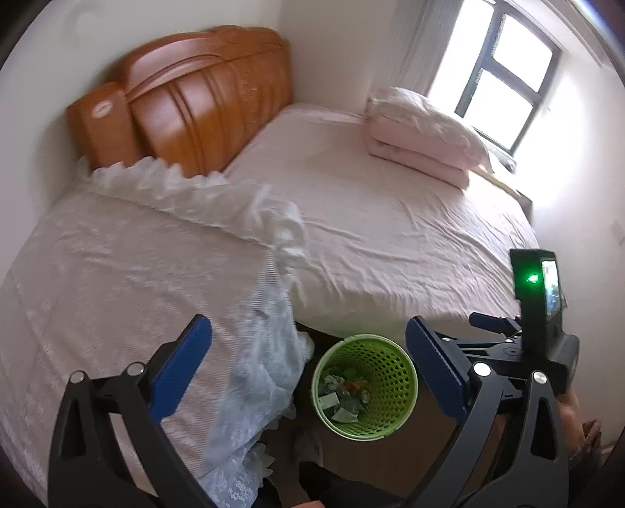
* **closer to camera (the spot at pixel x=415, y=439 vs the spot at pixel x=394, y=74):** spot at pixel x=415, y=439
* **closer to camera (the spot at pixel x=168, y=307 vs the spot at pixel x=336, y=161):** spot at pixel x=168, y=307
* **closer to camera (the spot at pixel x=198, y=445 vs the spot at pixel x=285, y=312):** spot at pixel x=198, y=445
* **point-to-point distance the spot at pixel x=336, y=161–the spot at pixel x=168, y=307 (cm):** 100.6
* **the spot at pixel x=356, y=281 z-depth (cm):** 68.1
